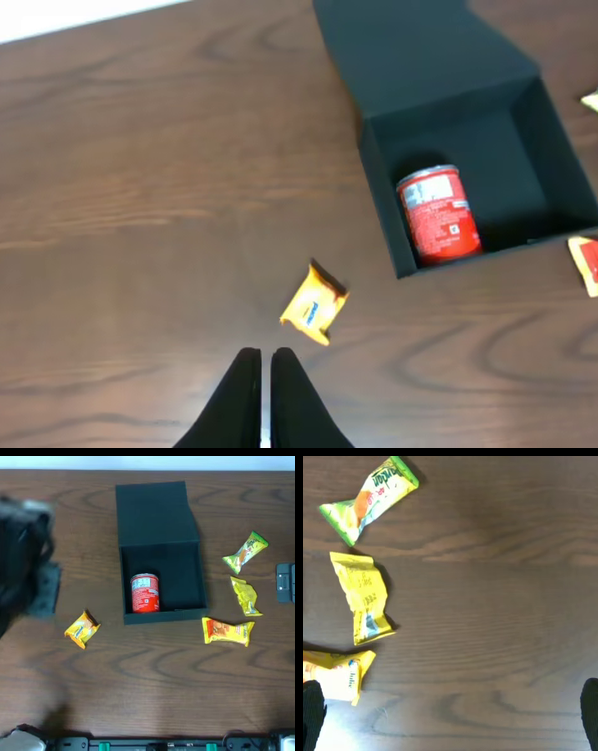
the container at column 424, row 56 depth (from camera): 50.1 cm
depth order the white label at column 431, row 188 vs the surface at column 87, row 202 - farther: the surface at column 87, row 202
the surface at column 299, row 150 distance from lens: 54.9 cm
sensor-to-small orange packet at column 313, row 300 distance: 47.4 cm
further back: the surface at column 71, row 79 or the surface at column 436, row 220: the surface at column 71, row 79
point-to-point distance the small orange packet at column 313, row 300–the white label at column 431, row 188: 18.1 cm
